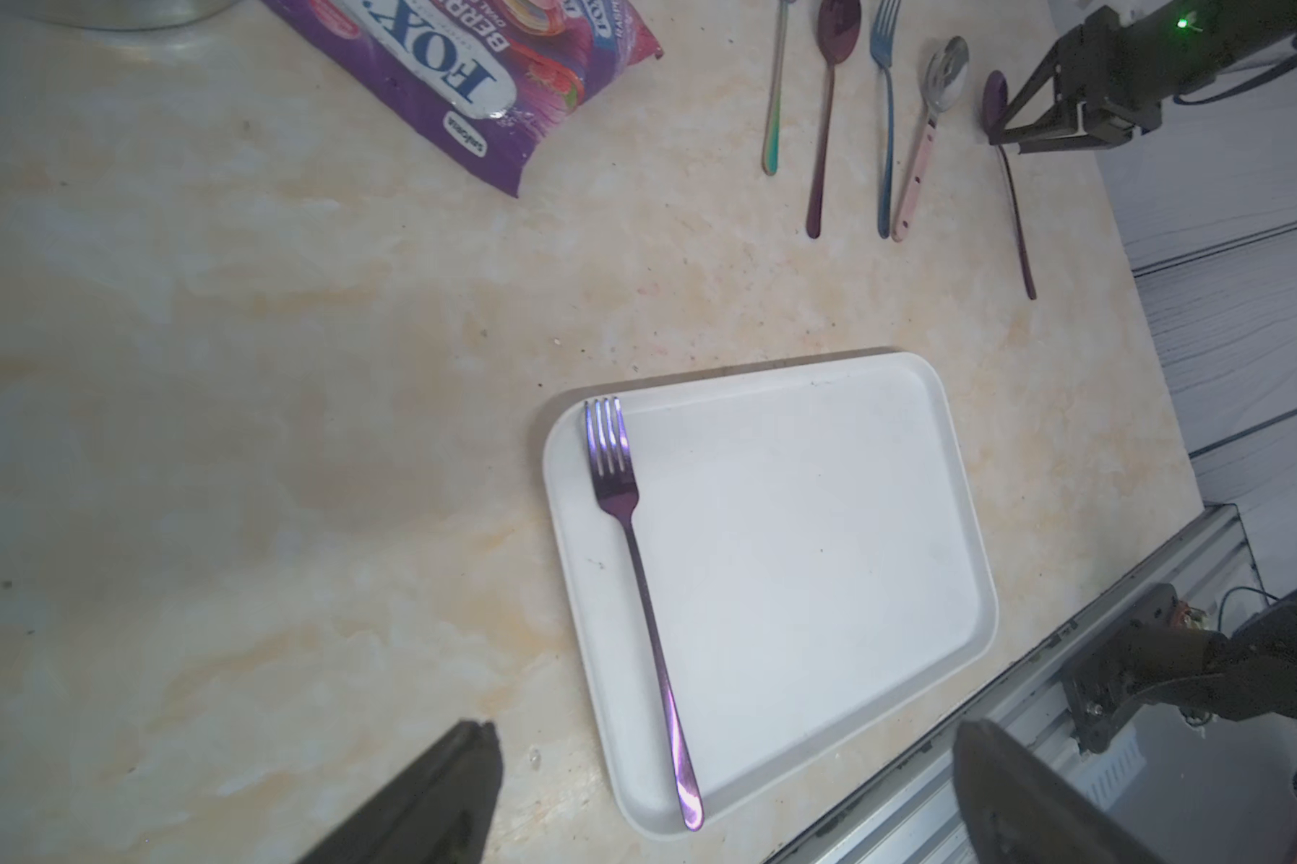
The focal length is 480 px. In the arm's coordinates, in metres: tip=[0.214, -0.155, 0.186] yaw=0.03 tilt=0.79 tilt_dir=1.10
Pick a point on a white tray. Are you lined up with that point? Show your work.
White tray: pixel (811, 540)
Spot straight below the gripper: (558, 621)
Gap right in the picture ~ 0.157 m
Gap up in the picture ~ 0.039 m
Picture right, in the arm's axes = (cos(yaw), sin(yaw)) = (cos(0.03), sin(0.03)) = (1.000, 0.030)
Picture up, in the arm's axes = (-sin(yaw), cos(yaw)) = (-0.030, 1.000)
Move = gap right * picture right + gap up * picture up = 0.157 * (1.000, 0.030) + 0.039 * (-0.030, 1.000) = (0.156, 0.044) m
Target = tip + move = (0.214, -0.155) + (0.156, 0.044) = (0.370, -0.111) m
Distance to move = sqrt(0.156**2 + 0.044**2) = 0.162 m
Lined up (within 0.02 m)? 0.162 >= 0.02, so no
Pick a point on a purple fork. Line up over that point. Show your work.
Purple fork: pixel (609, 449)
Spot straight below the gripper: (558, 621)
Gap right in the picture ~ 0.019 m
Gap up in the picture ~ 0.082 m
Picture right, in the arm's axes = (cos(yaw), sin(yaw)) = (cos(0.03), sin(0.03)) = (1.000, 0.030)
Picture up, in the arm's axes = (-sin(yaw), cos(yaw)) = (-0.030, 1.000)
Move = gap right * picture right + gap up * picture up = 0.019 * (1.000, 0.030) + 0.082 * (-0.030, 1.000) = (0.017, 0.083) m
Target = tip + move = (0.214, -0.155) + (0.017, 0.083) = (0.231, -0.072) m
Distance to move = sqrt(0.017**2 + 0.083**2) = 0.085 m
Lined up already (within 0.02 m)? 0.085 >= 0.02, so no
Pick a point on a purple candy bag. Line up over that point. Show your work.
Purple candy bag: pixel (484, 70)
Spot straight below the gripper: (558, 621)
Gap right in the picture ~ -0.056 m
Gap up in the picture ~ 0.249 m
Picture right, in the arm's axes = (cos(yaw), sin(yaw)) = (cos(0.03), sin(0.03)) = (1.000, 0.030)
Picture up, in the arm's axes = (-sin(yaw), cos(yaw)) = (-0.030, 1.000)
Move = gap right * picture right + gap up * picture up = -0.056 * (1.000, 0.030) + 0.249 * (-0.030, 1.000) = (-0.063, 0.247) m
Target = tip + move = (0.214, -0.155) + (-0.063, 0.247) = (0.151, 0.092) m
Distance to move = sqrt((-0.063)**2 + 0.247**2) = 0.255 m
Lined up already (within 0.02 m)? 0.255 >= 0.02, so no
